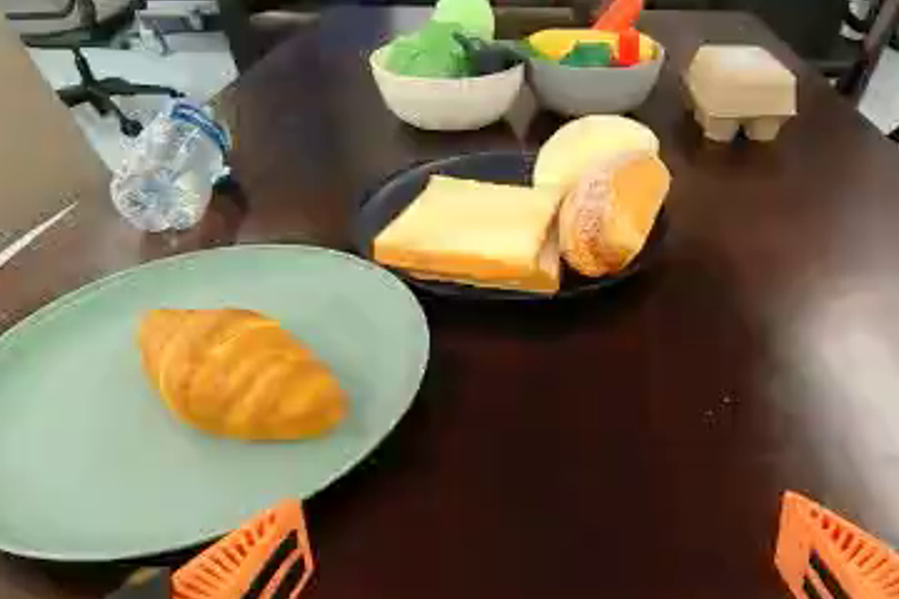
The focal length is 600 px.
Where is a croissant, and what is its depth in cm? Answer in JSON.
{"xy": [240, 378], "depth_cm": 29.7}
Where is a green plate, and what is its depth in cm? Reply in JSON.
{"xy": [48, 438], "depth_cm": 30.5}
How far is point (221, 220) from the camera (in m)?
0.48
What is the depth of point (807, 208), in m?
0.52
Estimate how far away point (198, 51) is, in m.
3.34
